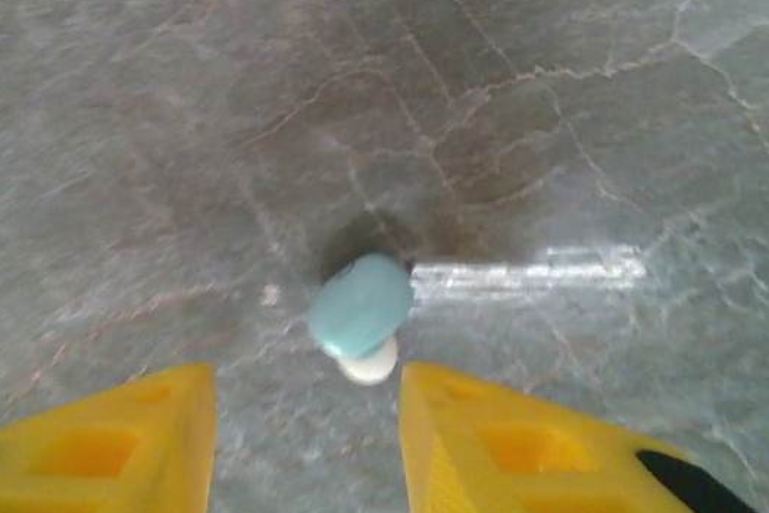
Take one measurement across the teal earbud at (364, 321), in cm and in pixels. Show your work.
True size: about 2.0 cm
Edges: (331, 355), (409, 277)
Size in the image = sqrt((409 - 331)^2 + (355 - 277)^2) = 110 px
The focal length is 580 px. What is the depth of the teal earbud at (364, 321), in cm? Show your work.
Depth = focal length * true size / size in the image = 580 * 2.0 / 110 = 10.5 cm
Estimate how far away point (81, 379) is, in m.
0.146
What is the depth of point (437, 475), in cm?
6.9
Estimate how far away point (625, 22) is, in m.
0.086
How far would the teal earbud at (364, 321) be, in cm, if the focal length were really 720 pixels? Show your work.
Depth = focal length * true size / size in the image = 720 * 2.0 / 110 = 13.1 cm
